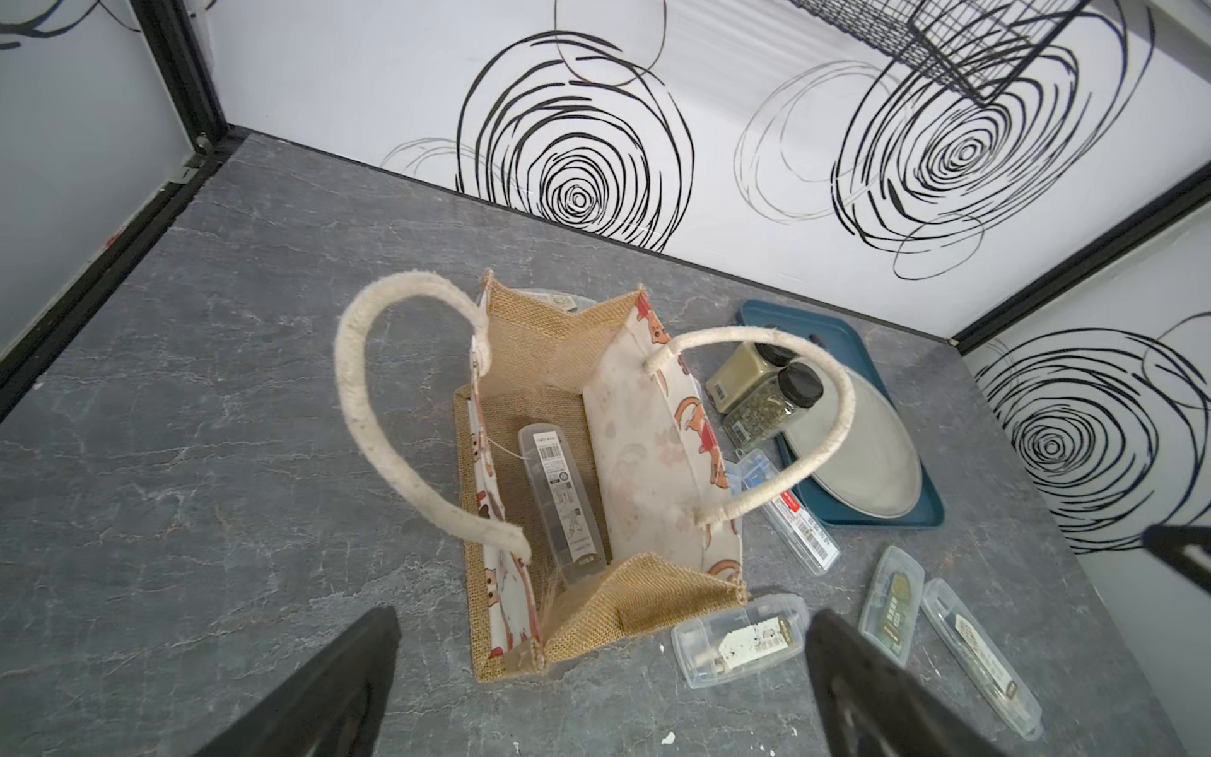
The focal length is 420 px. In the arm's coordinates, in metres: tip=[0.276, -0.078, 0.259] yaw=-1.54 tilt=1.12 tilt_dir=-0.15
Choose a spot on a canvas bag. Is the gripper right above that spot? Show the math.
Canvas bag: at (590, 371)
Spot straight below the gripper: (475, 677)
Offset right in the image ≈ 0.060 m
Offset up in the image ≈ 0.218 m
Image right, in the arm's axes = (cos(yaw), sin(yaw)) = (cos(-1.54), sin(-1.54)) = (0.031, -1.000)
Image up, in the arm's axes = (-sin(yaw), cos(yaw)) = (1.000, 0.031)
Move = offset right × image right + offset up × image up = 0.060 × (0.031, -1.000) + 0.218 × (1.000, 0.031) = (0.220, -0.053) m
Goal = tip + move = (0.276, -0.078) + (0.220, -0.053) = (0.496, -0.131) m
Length of the move = √(0.220² + (-0.053)²) = 0.226 m
Lined up (within 0.02 m)? 0.226 ≥ 0.02, so no
